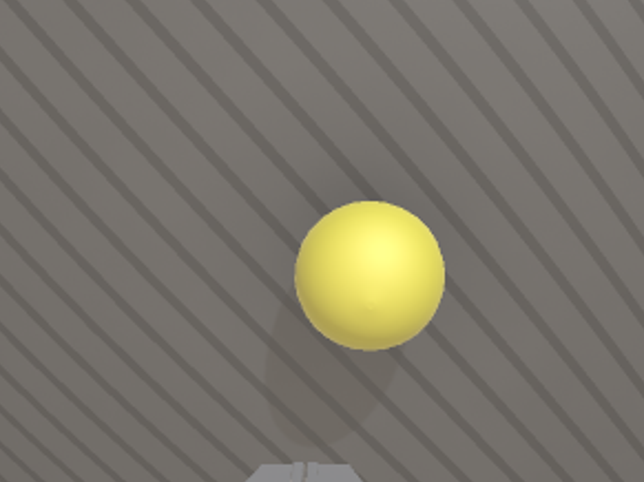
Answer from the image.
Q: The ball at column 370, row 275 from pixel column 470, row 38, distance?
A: 7.2cm
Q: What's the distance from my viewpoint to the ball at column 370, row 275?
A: 17.0cm
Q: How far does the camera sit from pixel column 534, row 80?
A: 19.1cm
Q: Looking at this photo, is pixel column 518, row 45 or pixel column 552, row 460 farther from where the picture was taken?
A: pixel column 552, row 460
